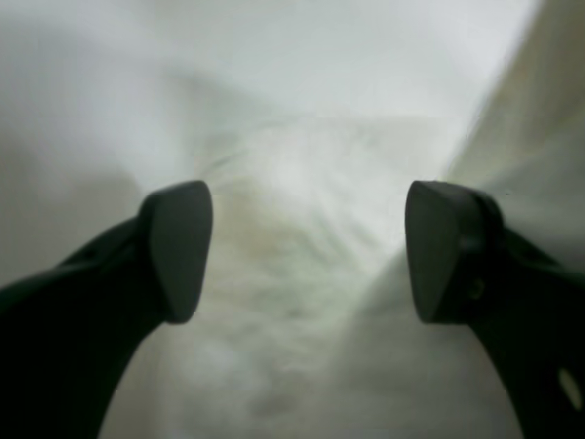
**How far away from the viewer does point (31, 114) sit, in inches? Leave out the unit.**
8.9

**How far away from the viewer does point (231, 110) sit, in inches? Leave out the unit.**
9.9

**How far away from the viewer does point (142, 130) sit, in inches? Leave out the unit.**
9.1

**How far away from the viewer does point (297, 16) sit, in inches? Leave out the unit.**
12.5

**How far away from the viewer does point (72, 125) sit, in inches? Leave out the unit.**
8.9

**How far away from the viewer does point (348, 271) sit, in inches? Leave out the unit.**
8.0

